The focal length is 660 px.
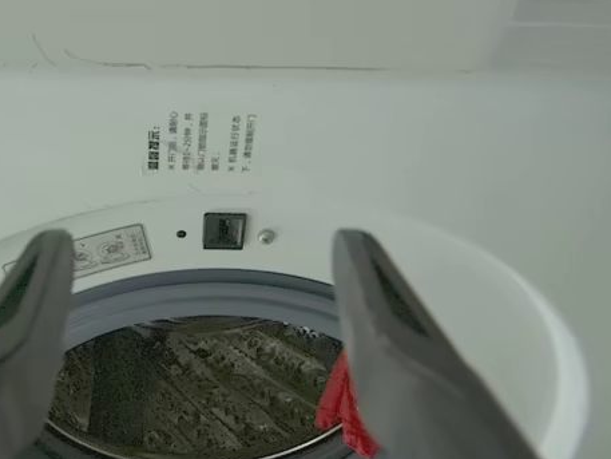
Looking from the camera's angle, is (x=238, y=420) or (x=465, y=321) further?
(x=238, y=420)

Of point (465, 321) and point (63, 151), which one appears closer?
point (63, 151)

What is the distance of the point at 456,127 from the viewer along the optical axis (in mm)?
301

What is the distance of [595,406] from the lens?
453 millimetres

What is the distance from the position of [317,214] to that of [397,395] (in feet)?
0.842

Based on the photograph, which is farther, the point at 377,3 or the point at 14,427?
the point at 377,3

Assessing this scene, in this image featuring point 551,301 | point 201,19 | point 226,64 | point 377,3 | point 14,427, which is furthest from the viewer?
point 551,301

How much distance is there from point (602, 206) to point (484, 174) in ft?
0.224

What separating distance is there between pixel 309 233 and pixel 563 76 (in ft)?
0.448

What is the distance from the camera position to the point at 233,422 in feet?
2.605

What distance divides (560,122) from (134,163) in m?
0.189

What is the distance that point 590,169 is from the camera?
0.330 m

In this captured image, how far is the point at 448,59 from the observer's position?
295 mm

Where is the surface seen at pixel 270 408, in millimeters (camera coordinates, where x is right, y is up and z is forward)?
(-44, -218, 813)

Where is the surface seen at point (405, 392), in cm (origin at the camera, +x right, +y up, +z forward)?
(1.2, -2.0, 8.5)

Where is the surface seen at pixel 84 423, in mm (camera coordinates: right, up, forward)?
(-213, -188, 616)

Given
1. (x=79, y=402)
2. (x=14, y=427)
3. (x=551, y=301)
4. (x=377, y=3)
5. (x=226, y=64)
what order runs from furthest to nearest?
(x=79, y=402)
(x=551, y=301)
(x=377, y=3)
(x=226, y=64)
(x=14, y=427)

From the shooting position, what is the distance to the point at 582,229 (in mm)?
353

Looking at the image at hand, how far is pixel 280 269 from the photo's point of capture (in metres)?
0.366

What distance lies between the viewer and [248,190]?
0.302m

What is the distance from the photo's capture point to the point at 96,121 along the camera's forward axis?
0.876 feet

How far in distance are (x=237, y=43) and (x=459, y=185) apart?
0.402ft

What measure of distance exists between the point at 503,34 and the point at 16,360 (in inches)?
11.70
